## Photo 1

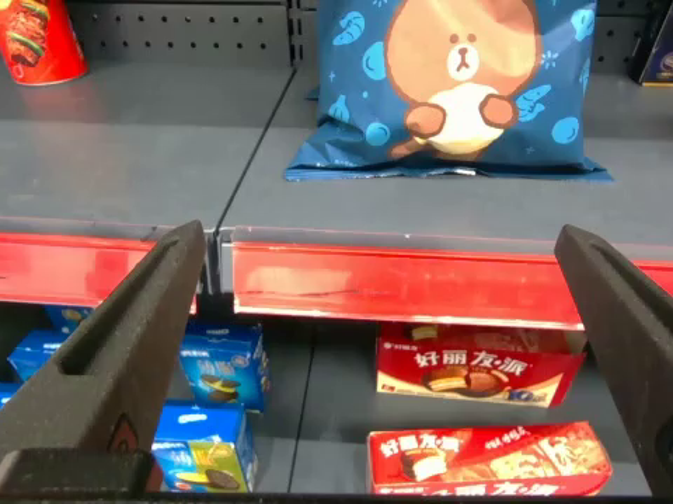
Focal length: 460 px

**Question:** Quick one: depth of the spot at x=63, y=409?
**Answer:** 0.069 meters or so.

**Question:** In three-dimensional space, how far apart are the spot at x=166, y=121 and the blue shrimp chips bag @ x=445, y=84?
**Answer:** Roughly 0.232 meters in a straight line.

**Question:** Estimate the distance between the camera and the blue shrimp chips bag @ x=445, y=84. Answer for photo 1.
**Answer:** It's roughly 0.285 meters from the lens.

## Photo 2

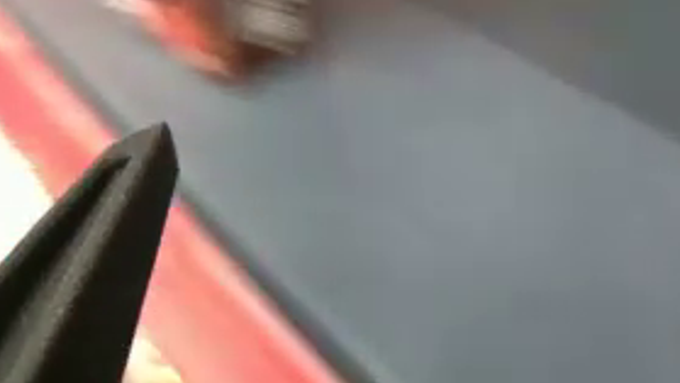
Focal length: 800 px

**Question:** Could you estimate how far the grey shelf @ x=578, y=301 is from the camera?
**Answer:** It's roughly 0.233 meters from the lens.

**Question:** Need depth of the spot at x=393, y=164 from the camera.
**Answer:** Depth: 0.281 meters.

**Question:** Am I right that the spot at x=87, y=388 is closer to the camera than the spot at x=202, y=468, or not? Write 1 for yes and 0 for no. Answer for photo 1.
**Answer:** 1

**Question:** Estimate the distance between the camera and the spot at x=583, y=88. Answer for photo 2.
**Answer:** 0.307 meters from the camera.

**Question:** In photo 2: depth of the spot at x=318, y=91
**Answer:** Approximately 0.314 meters.

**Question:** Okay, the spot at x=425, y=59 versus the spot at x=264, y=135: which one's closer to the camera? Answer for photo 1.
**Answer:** The spot at x=425, y=59 is nearer.

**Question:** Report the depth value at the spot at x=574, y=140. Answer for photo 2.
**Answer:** I'd estimate 0.285 meters.

